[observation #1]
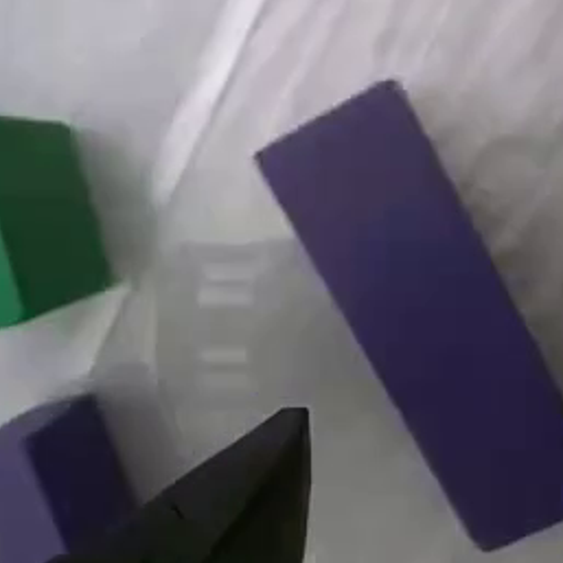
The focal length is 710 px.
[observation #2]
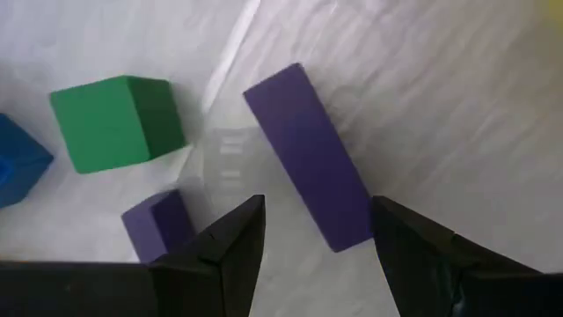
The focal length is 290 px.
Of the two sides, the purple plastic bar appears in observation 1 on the left.
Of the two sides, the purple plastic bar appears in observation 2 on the left.
